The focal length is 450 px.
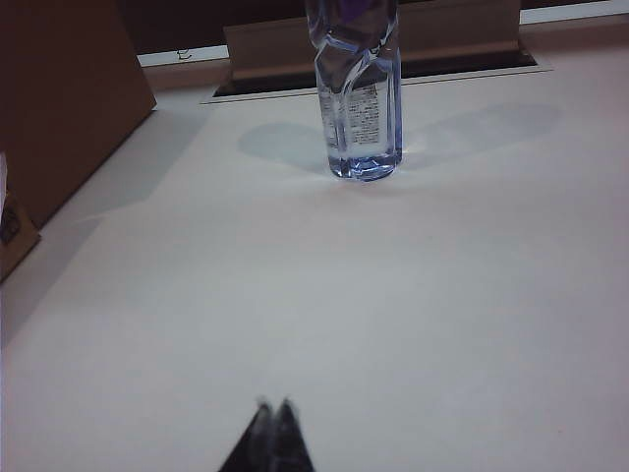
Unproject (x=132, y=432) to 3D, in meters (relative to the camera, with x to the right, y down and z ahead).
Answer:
(-0.092, 0.096, 0.219)

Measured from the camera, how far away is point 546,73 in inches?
18.30

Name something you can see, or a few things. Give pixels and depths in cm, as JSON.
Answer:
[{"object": "bottle", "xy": [359, 103], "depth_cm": 32.1}]

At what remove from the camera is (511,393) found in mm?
207

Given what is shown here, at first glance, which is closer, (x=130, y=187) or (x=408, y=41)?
(x=130, y=187)

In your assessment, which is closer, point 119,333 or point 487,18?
point 119,333

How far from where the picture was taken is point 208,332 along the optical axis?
26.0 cm

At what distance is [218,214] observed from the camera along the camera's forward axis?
0.353 metres

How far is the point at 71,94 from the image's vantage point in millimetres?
404

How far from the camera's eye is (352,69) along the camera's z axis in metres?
0.306

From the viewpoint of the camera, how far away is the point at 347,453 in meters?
0.196

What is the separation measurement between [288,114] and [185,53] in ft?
0.987

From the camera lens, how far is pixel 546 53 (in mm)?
506

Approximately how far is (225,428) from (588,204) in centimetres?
26.5

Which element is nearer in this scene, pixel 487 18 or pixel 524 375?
pixel 524 375

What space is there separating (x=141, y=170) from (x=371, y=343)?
298 mm

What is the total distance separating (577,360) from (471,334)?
0.160 ft

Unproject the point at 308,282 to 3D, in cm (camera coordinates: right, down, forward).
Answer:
(-0.8, 3.0, 28.1)
